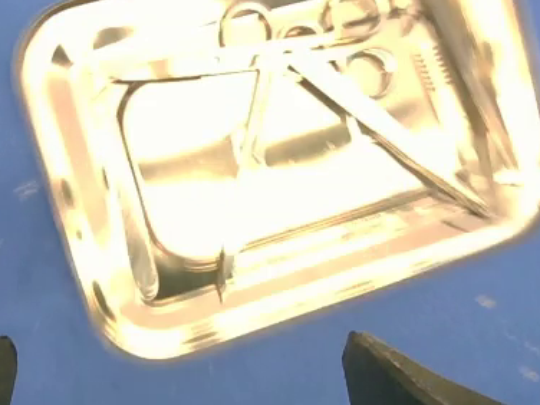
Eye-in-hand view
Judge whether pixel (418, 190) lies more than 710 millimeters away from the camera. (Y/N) N
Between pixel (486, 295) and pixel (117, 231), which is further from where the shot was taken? pixel (486, 295)
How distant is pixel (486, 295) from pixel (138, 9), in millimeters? 223 millimeters
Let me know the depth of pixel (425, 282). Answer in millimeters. 290 millimeters
